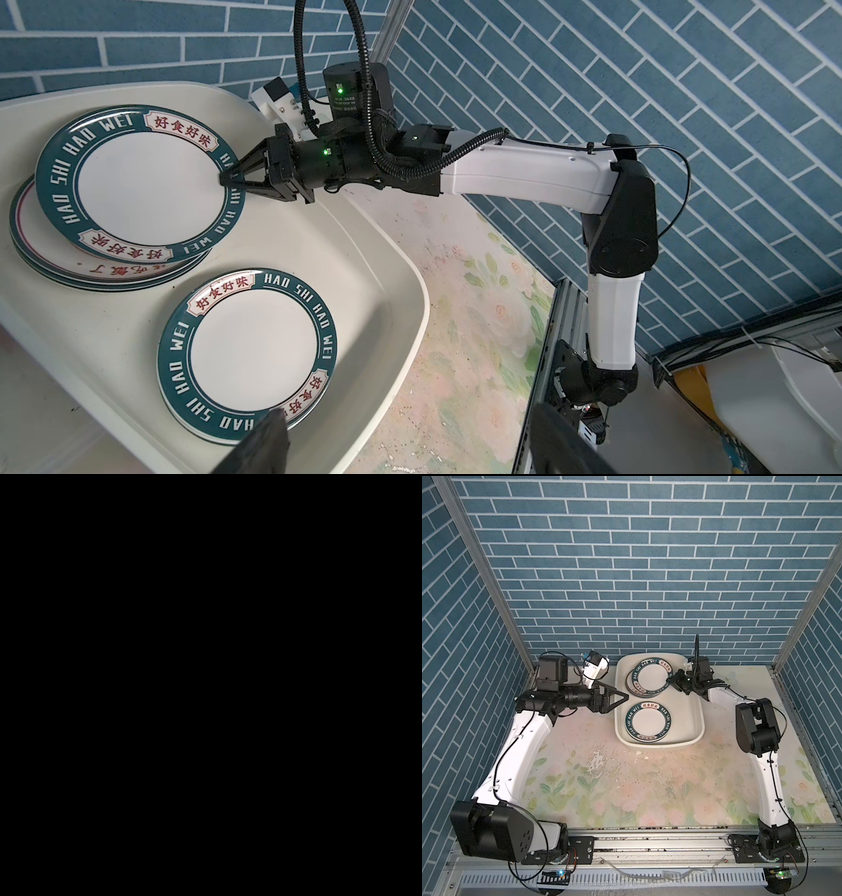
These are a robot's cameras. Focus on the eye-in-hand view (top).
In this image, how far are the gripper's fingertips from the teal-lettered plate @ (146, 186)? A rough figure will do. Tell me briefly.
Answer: About 42 centimetres.
